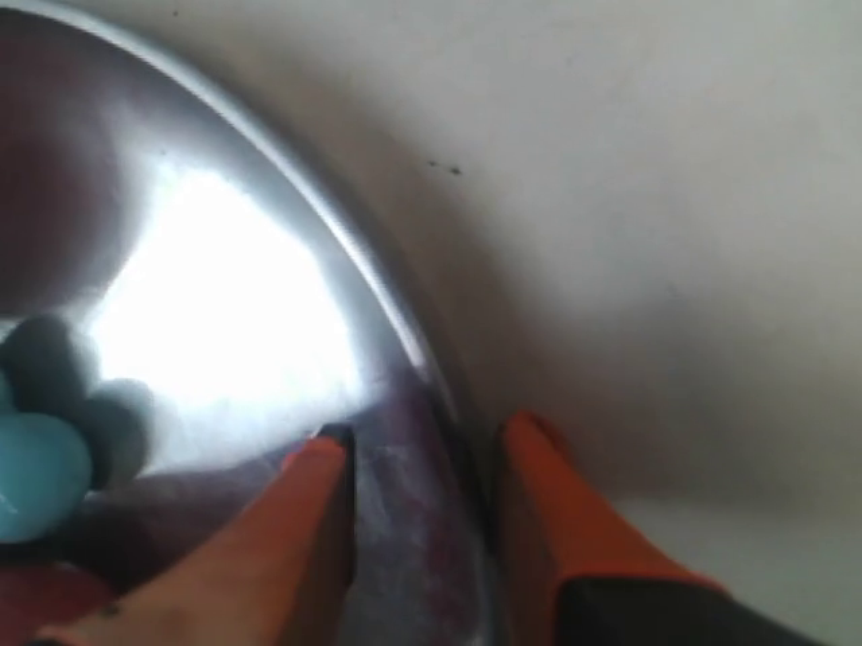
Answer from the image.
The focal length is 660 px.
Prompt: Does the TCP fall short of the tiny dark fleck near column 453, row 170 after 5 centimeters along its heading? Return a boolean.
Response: false

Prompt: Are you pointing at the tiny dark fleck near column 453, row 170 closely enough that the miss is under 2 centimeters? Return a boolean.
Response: false

